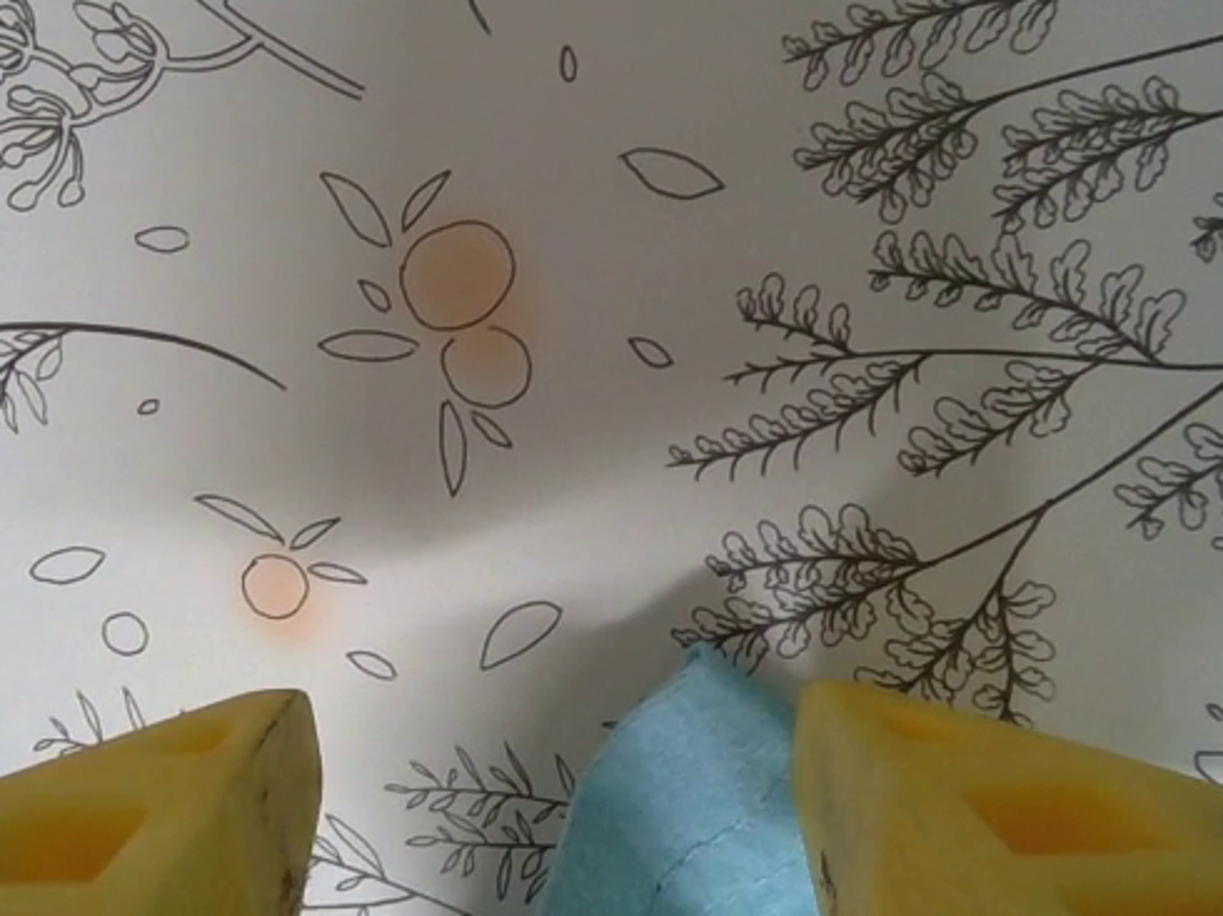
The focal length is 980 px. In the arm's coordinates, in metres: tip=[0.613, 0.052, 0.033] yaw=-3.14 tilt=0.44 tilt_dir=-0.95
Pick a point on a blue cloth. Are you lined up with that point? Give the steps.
Blue cloth: at (682, 864)
Where the gripper would land: (582, 683)
Gap right in the image ≈ 0.011 m
Gap up in the image ≈ -0.018 m
Image right, in the arm's axes = (cos(yaw), sin(yaw)) = (cos(-3.14), sin(-3.14)) = (-1.000, -0.002)
Image up, in the arm's axes = (-sin(yaw), cos(yaw)) = (0.002, -1.000)
Move = gap right · image right + gap up · image up = 0.011 · (-1.000, -0.002) + (-0.018) · (0.002, -1.000) = (-0.011, 0.018) m
Goal = tip + move = (0.613, 0.052) + (-0.011, 0.018) = (0.602, 0.070) m
Distance to move = √((-0.011)² + 0.018²) = 0.021 m
Lined up (within 0.02 m)? 0.021 ≥ 0.02, so no
